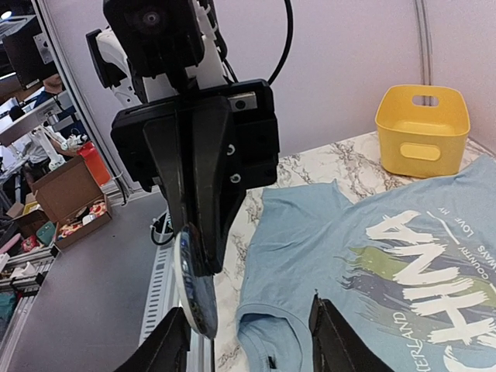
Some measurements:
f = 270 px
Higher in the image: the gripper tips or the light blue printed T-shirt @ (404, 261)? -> the light blue printed T-shirt @ (404, 261)
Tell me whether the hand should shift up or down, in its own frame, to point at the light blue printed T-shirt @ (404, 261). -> down
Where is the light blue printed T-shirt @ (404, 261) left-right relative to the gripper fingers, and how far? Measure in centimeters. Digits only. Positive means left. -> -24.9
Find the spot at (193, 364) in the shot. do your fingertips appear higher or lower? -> higher
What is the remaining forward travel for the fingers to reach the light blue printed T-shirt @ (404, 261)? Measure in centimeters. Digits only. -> 19.6
